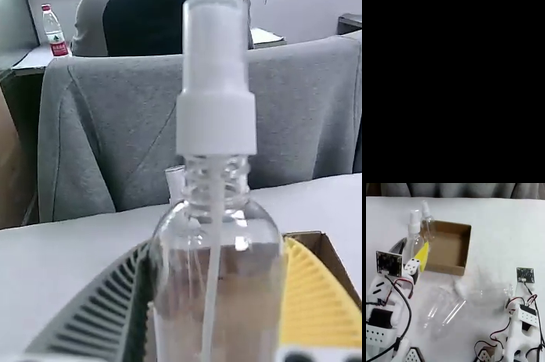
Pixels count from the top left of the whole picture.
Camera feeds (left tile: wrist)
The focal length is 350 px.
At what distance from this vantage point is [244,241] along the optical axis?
0.096 metres

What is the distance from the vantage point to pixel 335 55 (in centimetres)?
48.6

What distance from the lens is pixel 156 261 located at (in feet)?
0.354

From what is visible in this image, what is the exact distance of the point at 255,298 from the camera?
0.317ft

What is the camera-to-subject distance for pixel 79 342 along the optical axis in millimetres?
83

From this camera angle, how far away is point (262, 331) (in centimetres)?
9.9

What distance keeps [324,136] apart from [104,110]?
329 mm

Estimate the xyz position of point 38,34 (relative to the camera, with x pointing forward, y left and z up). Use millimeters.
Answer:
(2115, 827, 856)

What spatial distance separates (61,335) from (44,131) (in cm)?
47.6

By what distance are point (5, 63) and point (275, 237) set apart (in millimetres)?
1735

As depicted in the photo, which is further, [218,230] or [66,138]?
[66,138]

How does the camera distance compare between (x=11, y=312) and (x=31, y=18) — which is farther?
(x=31, y=18)

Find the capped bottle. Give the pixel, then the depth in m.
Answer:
(217, 289), 0.097 m

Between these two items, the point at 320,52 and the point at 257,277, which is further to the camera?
the point at 320,52

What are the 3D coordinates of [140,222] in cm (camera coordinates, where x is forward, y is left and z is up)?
(50.9, 5.7, -5.9)

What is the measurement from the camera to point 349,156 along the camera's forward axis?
1.820 feet

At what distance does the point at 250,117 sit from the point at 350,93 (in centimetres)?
47.8

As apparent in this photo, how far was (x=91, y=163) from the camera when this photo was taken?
524mm
